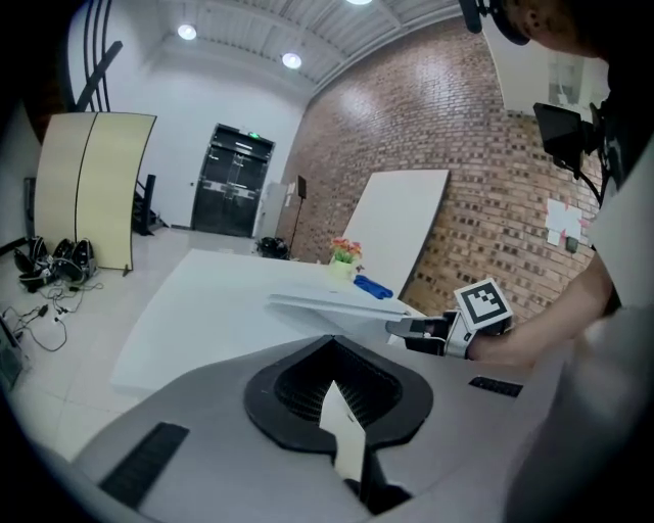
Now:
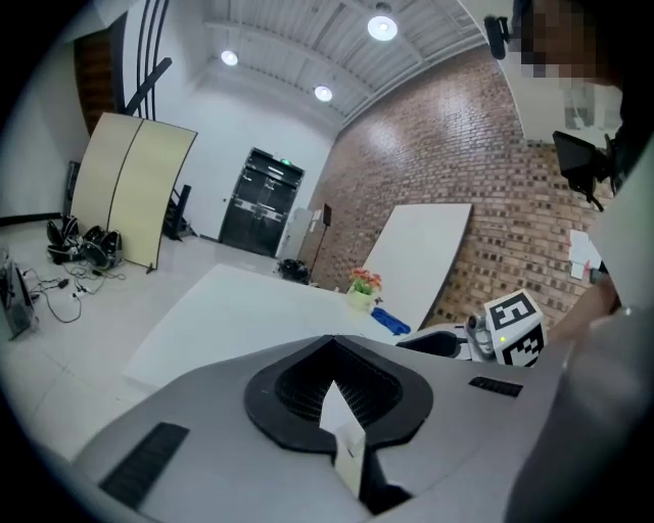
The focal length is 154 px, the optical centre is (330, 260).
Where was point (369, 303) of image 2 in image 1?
[351, 272]
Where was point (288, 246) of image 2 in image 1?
[264, 224]
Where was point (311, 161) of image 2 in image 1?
[281, 132]
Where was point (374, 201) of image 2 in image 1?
[350, 170]
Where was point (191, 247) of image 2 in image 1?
[164, 240]
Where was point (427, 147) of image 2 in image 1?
[403, 113]
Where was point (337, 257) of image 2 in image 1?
[316, 230]
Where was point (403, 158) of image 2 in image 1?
[378, 124]
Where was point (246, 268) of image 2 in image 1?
[224, 252]
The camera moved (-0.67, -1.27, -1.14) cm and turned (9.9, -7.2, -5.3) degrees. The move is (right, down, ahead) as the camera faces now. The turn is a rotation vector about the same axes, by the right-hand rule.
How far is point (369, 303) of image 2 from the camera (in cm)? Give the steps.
Match in image 1: (351, 272)
Lens distortion: small
Without the rotation = (351, 272) rotated by (-9.9, 7.2, 5.3) degrees = (370, 303)
Shift in x = 370 - 369 = 1 px, too small to triangulate
Depth ≈ 71.6 cm
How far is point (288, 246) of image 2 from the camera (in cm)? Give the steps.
Match in image 1: (264, 224)
Lens distortion: small
Without the rotation = (264, 224) rotated by (-9.9, 7.2, 5.3) degrees = (289, 248)
Shift in y = 248 - 246 = 2 px, too small to triangulate
Depth ≈ 448.0 cm
